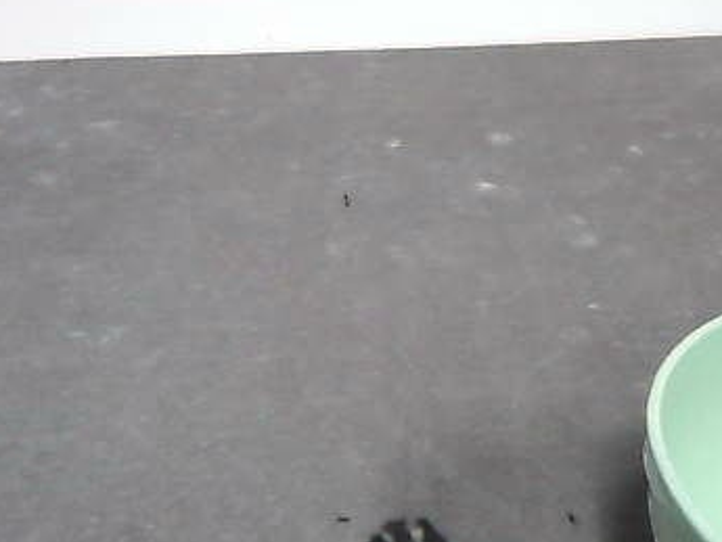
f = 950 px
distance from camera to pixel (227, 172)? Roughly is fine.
About 56 cm.
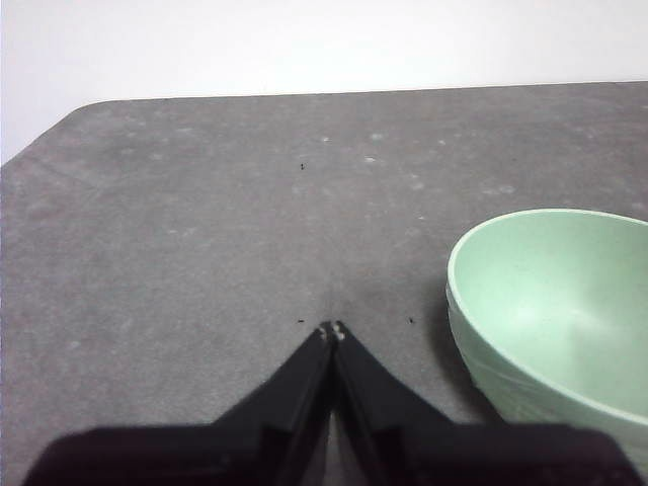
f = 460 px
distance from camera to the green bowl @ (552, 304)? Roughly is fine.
About 29 cm.
